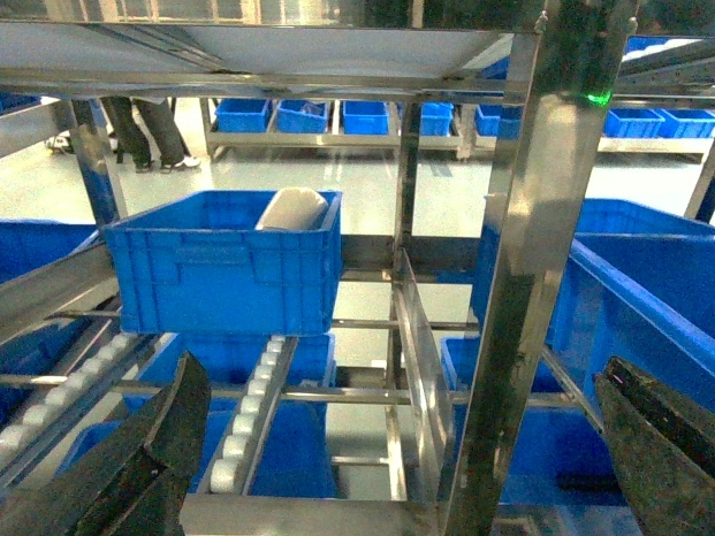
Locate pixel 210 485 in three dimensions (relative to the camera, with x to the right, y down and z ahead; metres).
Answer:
(-0.138, 0.204, 0.429)

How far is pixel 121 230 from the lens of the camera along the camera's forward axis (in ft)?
2.125

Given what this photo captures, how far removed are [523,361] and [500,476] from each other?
0.109 metres

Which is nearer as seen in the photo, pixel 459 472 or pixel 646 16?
pixel 646 16

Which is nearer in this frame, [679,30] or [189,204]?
[679,30]

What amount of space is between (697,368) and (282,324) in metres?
0.503

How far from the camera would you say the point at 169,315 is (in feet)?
2.255

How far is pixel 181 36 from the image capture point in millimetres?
270

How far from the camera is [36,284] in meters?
0.826

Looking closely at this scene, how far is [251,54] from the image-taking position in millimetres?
342

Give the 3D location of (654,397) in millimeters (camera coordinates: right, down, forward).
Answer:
(54, 24, 83)

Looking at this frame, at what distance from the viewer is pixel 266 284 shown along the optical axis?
666 mm

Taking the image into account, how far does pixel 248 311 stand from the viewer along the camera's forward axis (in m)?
0.682

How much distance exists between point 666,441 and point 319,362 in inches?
41.51

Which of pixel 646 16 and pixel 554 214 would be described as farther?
pixel 554 214

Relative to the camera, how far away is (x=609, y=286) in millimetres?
466

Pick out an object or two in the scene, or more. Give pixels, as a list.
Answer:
- steel rack (527,278)

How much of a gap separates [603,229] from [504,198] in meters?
0.945
